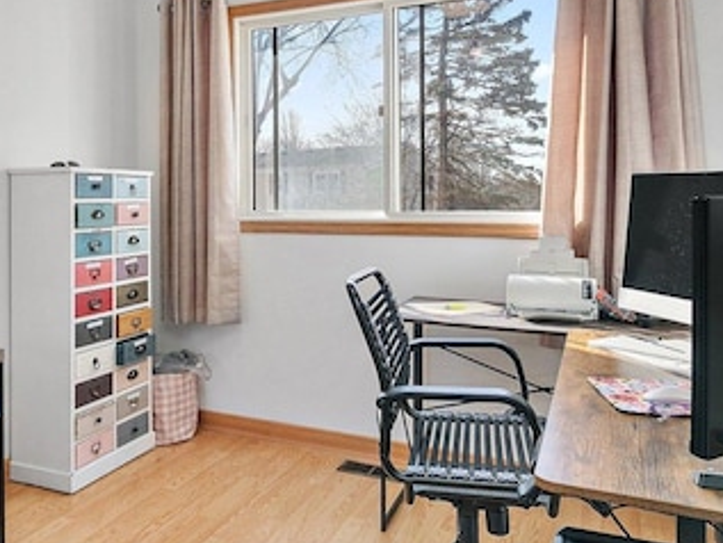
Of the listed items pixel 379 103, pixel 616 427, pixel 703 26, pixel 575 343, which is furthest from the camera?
pixel 379 103

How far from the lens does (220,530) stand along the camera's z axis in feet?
8.13

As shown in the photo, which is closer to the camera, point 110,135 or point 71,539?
point 71,539

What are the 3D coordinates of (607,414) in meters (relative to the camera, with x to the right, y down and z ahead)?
(0.48, 0.28, 1.46)

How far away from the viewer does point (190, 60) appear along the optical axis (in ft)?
10.6

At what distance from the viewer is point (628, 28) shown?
2589mm

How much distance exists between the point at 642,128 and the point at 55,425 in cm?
259

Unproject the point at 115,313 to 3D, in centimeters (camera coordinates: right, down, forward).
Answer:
(-112, 19, 291)

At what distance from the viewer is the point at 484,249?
302 cm

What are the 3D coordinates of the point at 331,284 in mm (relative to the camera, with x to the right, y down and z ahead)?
(-159, 52, 3272)

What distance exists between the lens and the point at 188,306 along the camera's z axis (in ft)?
11.1

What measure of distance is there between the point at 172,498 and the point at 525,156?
2.06 metres

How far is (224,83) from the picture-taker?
3.20 metres

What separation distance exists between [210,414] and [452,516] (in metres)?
1.43

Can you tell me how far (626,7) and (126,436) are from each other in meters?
2.75

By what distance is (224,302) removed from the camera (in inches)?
131

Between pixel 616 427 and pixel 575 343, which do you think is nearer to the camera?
pixel 616 427

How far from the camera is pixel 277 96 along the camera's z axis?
338 cm

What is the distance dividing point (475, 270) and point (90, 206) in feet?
5.57

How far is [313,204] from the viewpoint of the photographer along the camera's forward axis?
3.38 metres

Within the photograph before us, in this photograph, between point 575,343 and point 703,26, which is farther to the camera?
point 703,26

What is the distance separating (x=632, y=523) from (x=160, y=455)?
1970mm

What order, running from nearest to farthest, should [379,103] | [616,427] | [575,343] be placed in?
[616,427] → [575,343] → [379,103]
